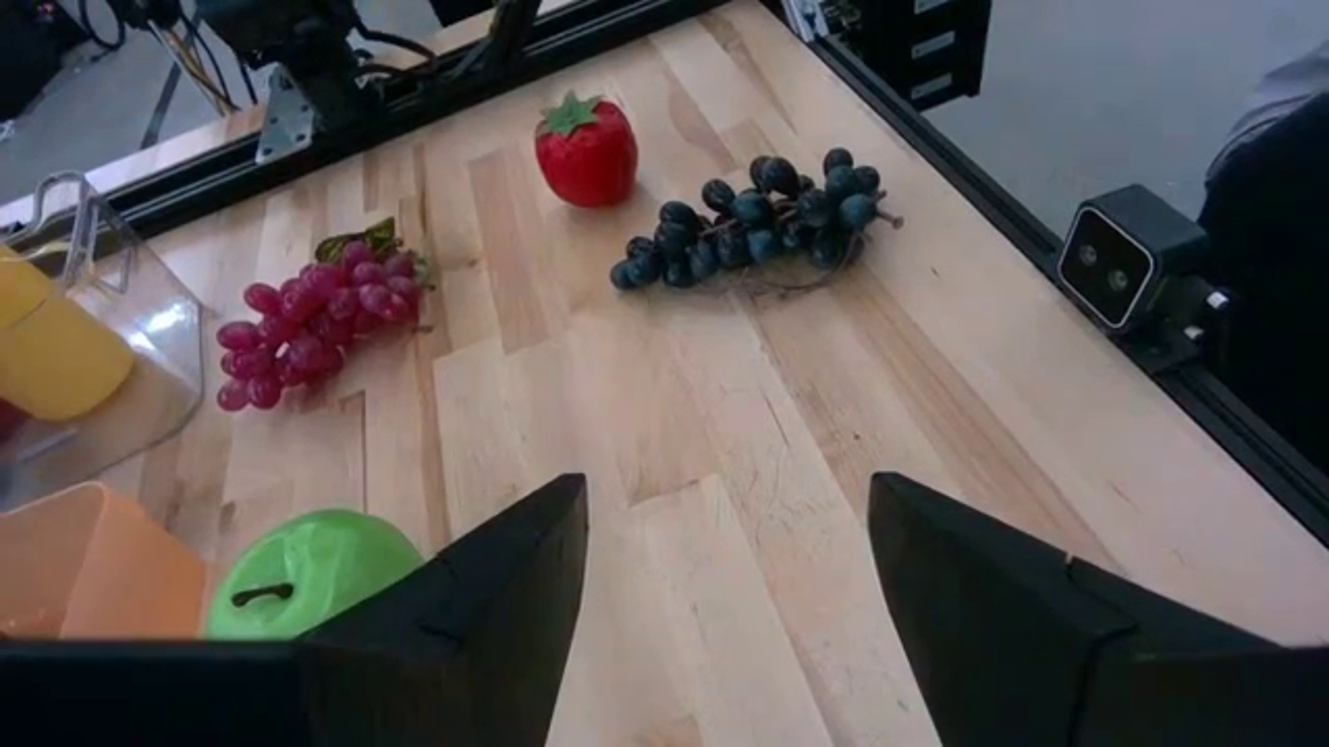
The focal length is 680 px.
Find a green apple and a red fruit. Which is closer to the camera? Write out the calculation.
Green apple: pixel (335, 557), depth ~ 25.2 cm
Red fruit: pixel (584, 133), depth ~ 40.5 cm
Comparison: 25.2 < 40.5
Closer: green apple
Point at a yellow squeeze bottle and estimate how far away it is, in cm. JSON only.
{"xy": [67, 360], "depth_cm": 41.9}
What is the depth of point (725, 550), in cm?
28.6
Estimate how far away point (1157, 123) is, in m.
1.60
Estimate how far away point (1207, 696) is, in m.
0.05
